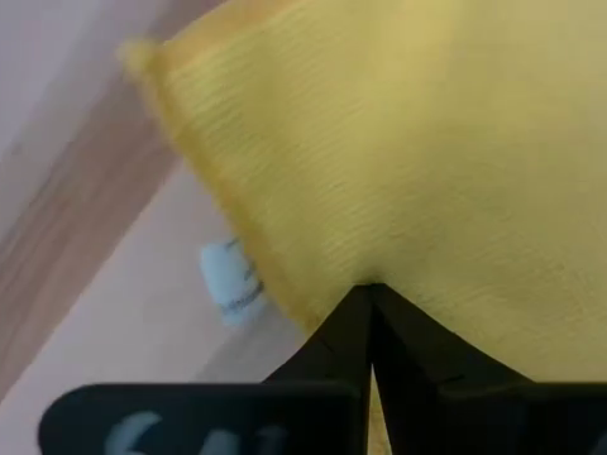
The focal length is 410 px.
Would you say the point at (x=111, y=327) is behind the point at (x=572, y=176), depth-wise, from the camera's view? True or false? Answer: True.
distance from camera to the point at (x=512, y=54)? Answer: The camera is 8.8 cm from the point at (x=512, y=54).
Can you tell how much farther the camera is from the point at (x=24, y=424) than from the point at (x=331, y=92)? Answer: 4.4 cm.
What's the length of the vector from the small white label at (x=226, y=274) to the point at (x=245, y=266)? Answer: That's roughly 0.6 cm.
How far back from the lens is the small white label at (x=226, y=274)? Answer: I'd estimate 11.3 cm.
